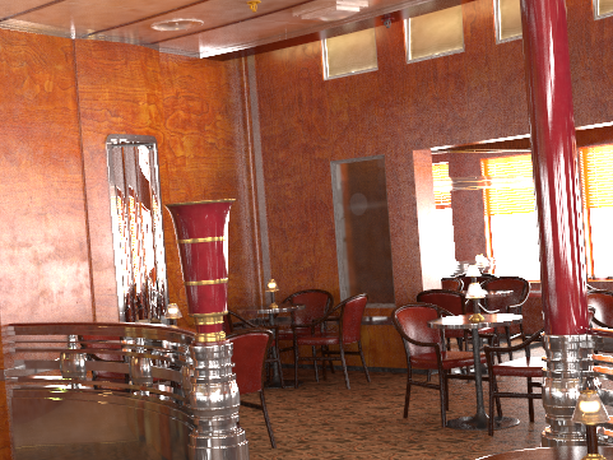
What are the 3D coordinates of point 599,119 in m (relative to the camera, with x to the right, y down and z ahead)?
(2.22, -0.85, 8.98)

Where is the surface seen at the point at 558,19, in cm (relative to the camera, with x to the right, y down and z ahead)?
(117, -98, 545)

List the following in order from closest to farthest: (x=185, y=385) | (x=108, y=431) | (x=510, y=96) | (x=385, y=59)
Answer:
(x=185, y=385) < (x=108, y=431) < (x=510, y=96) < (x=385, y=59)

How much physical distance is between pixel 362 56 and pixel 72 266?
358 cm

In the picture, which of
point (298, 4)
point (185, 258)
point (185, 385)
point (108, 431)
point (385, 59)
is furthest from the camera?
point (385, 59)

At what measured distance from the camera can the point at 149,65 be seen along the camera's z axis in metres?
10.1

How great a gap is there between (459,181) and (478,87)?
1477mm

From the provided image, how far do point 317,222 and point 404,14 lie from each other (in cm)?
245

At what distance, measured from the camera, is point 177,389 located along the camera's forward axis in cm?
726

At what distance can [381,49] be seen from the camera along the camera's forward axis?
10.7 m

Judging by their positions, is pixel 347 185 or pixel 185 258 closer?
pixel 185 258

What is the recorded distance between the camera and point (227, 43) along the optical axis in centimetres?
1064

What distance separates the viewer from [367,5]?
932 centimetres

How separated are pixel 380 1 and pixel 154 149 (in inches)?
94.2

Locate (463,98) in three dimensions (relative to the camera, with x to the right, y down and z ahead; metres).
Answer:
(1.35, -1.14, 10.05)

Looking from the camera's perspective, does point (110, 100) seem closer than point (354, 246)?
Yes

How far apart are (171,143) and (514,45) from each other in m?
3.17

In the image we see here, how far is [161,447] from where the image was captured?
7227mm

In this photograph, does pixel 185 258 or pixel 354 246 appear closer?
pixel 185 258

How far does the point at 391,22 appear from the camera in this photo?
10.0 metres

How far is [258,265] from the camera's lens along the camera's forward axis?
38.4 ft

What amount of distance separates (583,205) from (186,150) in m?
4.44

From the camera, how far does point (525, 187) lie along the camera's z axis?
39.5 feet
